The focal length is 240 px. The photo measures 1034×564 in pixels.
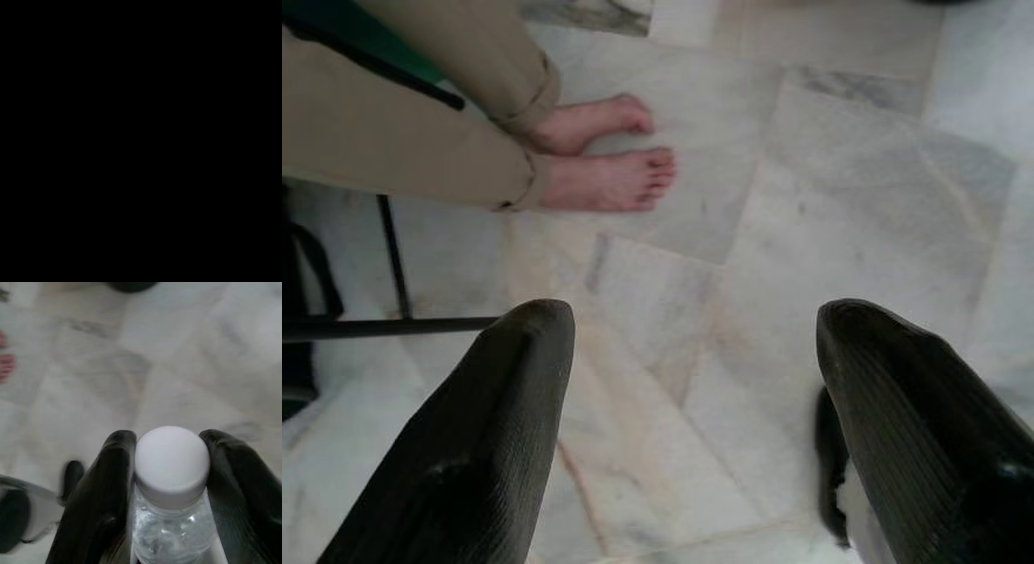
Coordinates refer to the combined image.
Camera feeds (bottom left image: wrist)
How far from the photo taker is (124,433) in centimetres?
8.8

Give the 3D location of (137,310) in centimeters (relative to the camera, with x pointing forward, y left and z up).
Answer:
(76.4, 1.2, 36.1)

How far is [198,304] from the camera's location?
28.96 inches

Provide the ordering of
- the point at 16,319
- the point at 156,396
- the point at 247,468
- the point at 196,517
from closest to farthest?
the point at 247,468 → the point at 196,517 → the point at 156,396 → the point at 16,319

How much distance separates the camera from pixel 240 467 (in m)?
0.067

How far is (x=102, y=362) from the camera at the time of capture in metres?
0.746

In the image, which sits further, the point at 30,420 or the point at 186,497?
the point at 30,420

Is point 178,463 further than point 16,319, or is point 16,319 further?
point 16,319

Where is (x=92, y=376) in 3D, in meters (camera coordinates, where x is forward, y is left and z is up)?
(0.742, 0.152, 0.146)

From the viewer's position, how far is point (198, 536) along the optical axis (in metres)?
0.114

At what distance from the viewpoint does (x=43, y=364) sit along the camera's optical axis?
771mm

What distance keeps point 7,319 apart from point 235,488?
3.187ft

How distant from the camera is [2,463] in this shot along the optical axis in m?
0.754

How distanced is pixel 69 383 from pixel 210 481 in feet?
2.378

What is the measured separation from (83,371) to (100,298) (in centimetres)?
25.7

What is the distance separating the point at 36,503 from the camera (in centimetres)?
31.5

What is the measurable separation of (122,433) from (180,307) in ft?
2.506
